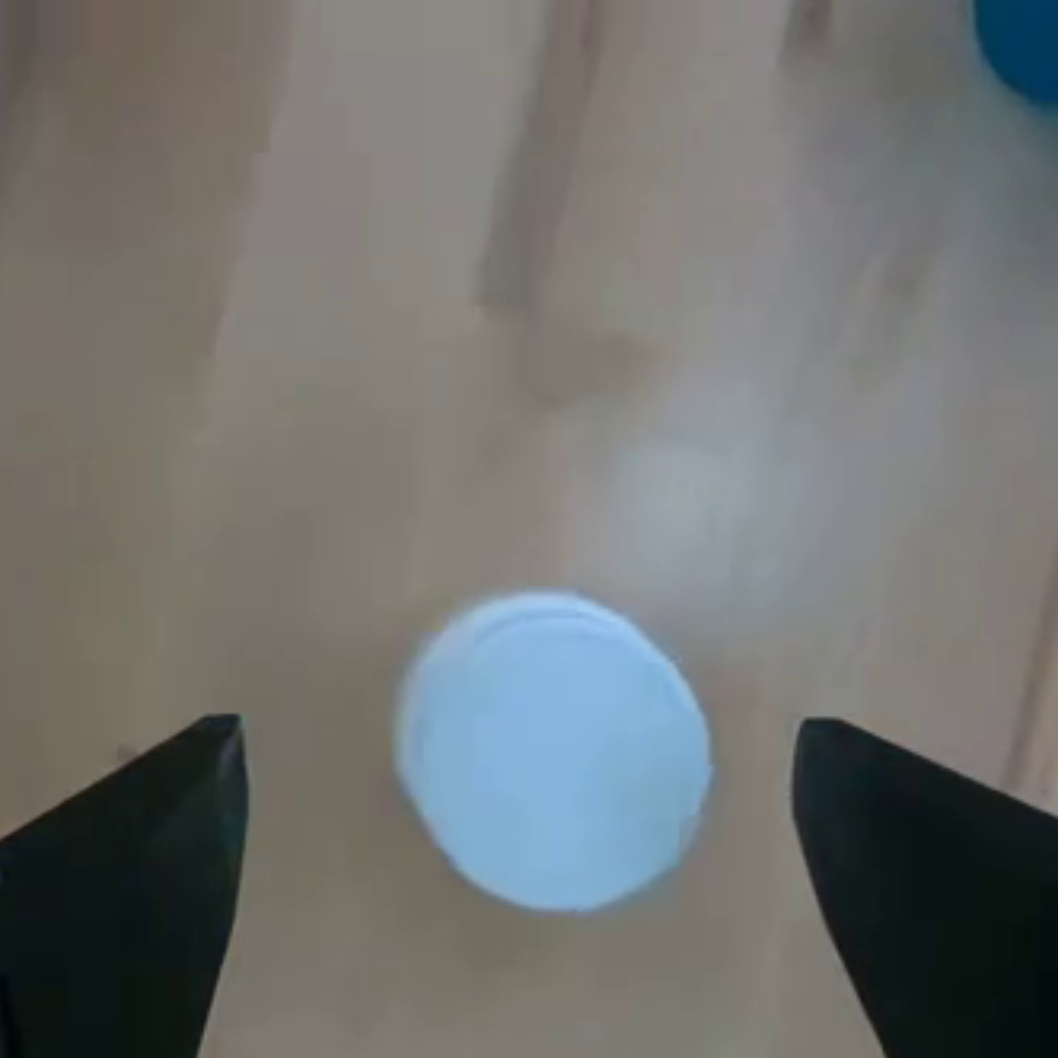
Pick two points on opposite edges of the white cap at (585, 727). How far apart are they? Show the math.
True size ≈ 3.6 cm
Opposite edges: (432, 830), (673, 669)
Size in pixels = sqrt((673 - 432)^2 + (830 - 669)^2) = 290 px
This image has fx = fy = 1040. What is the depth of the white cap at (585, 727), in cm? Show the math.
Depth = focal length * true size / size in pixels = 1040 * 3.6 / 290 = 12.9 cm
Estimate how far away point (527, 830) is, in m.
0.127
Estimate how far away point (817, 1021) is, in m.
0.198
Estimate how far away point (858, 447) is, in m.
0.195
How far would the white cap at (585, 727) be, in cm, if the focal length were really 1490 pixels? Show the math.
Depth = focal length * true size / size in pixels = 1490 * 3.6 / 290 = 18.5 cm
